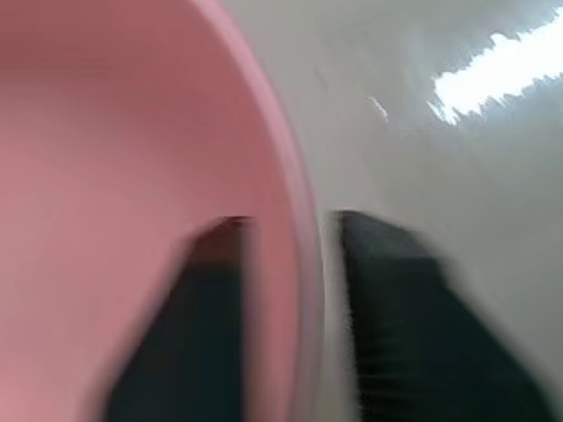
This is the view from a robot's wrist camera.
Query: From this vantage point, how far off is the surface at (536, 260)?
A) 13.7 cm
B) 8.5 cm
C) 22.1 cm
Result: A
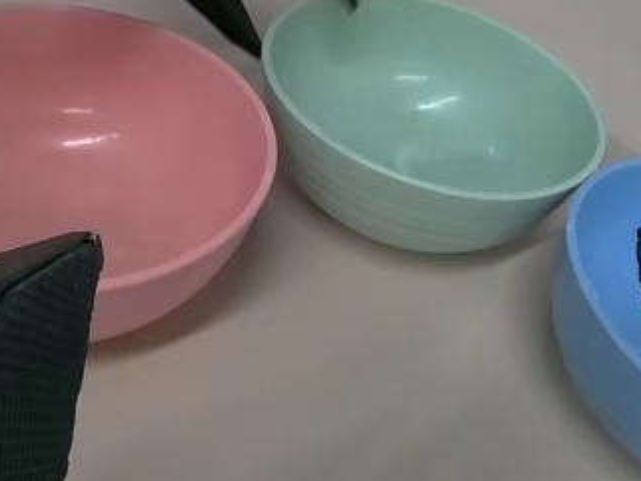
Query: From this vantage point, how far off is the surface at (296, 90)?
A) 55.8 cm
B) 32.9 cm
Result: B
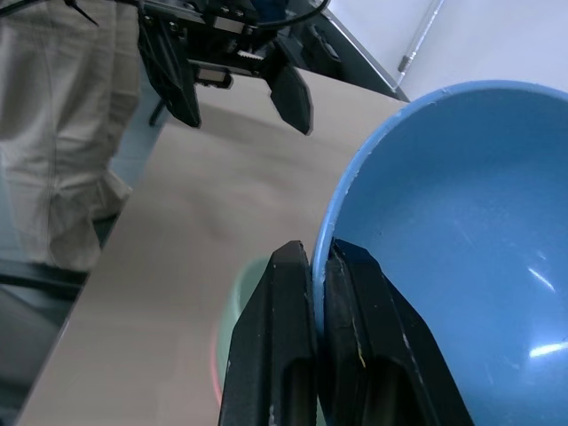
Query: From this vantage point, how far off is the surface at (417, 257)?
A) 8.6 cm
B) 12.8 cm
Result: B
